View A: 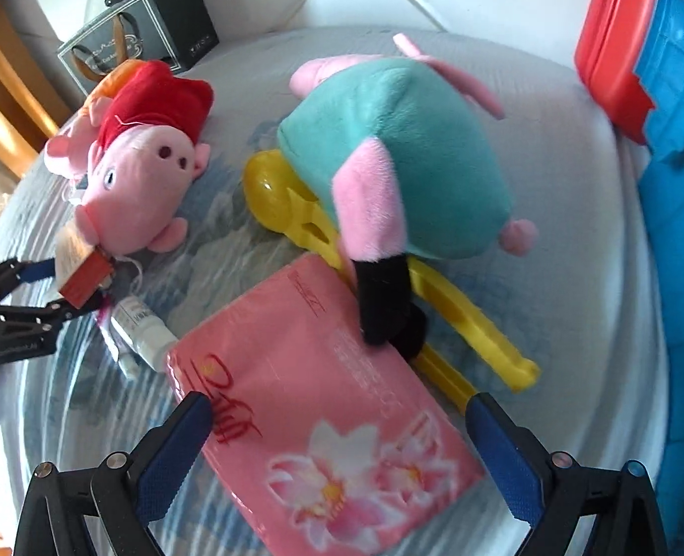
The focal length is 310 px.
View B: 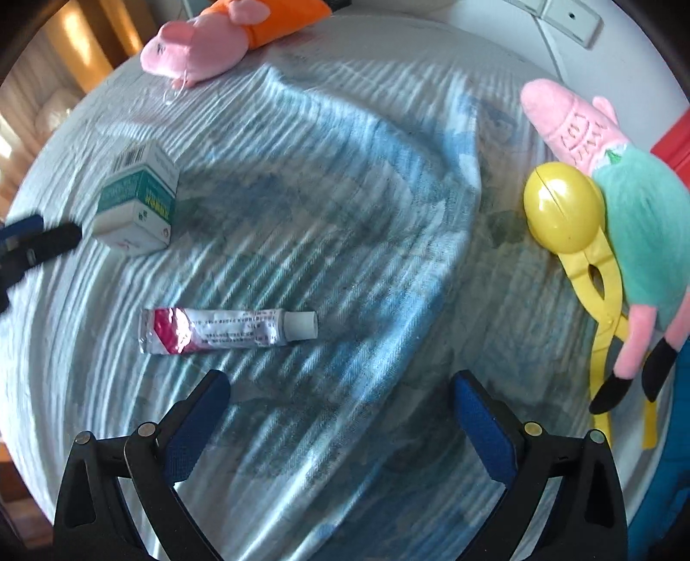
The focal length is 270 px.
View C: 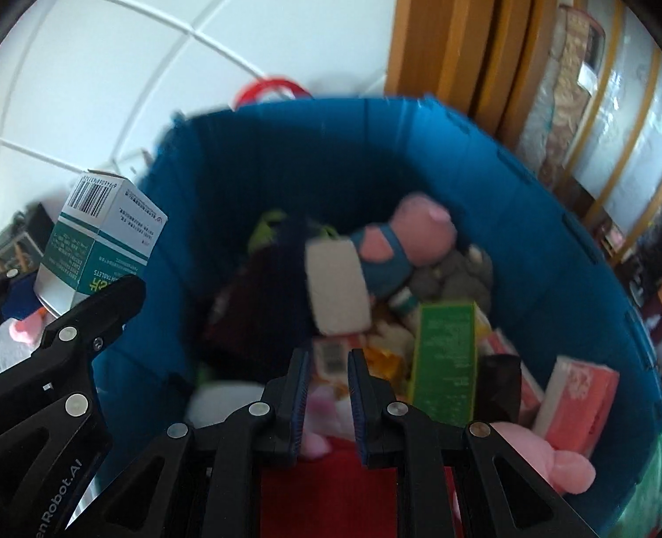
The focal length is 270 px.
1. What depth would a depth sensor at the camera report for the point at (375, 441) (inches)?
2.6in
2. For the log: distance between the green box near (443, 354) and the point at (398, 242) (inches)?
6.9in
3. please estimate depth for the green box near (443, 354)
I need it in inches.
7.6in
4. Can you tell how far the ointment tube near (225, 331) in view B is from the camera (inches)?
4.4in
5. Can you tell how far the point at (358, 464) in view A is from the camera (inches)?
3.5in
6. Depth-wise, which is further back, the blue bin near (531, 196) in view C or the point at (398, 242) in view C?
the point at (398, 242) in view C
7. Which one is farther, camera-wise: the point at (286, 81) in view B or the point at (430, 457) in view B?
the point at (286, 81) in view B
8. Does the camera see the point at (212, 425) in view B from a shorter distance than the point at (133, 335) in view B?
yes
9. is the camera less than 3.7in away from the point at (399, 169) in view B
no
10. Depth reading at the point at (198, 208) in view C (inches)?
11.8in
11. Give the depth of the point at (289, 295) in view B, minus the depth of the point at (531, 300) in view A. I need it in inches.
-1.4in
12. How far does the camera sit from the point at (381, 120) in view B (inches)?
5.4in
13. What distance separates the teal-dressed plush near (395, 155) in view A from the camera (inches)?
3.6in
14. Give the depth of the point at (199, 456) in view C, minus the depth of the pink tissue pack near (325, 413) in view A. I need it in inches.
-1.5in
